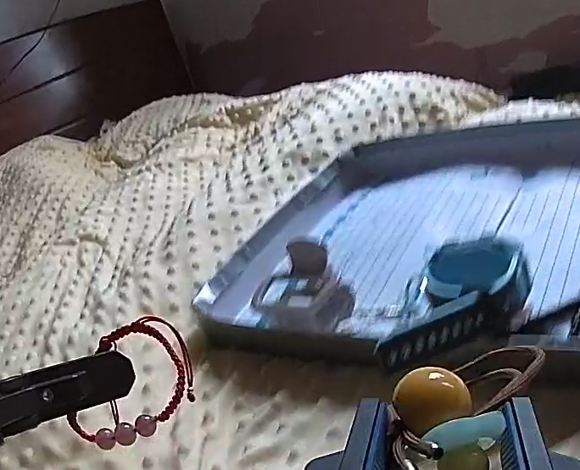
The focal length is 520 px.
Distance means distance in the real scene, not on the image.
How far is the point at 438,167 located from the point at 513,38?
83 cm
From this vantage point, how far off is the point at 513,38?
107 cm
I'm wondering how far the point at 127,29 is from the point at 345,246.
141 cm
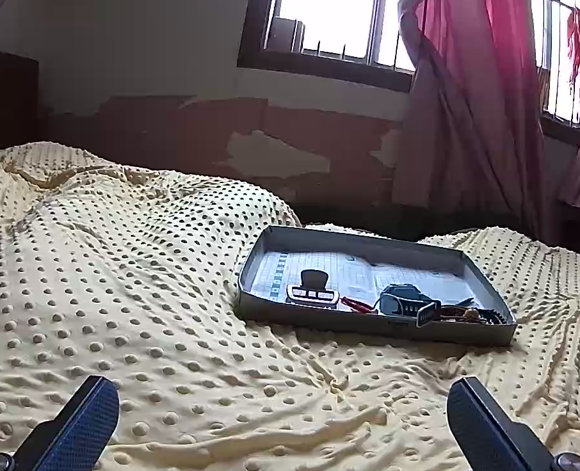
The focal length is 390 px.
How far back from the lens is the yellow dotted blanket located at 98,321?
30 cm
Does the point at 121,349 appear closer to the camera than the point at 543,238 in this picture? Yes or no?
yes
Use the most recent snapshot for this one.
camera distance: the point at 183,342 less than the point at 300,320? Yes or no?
yes
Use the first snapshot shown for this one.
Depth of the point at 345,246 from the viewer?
39 cm
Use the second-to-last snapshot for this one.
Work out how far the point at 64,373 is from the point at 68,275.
33 cm
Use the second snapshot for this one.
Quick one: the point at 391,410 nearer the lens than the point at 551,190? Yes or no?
yes
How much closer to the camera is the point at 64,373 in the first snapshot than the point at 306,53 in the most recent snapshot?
121 cm
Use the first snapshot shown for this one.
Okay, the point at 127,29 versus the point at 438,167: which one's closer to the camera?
the point at 438,167
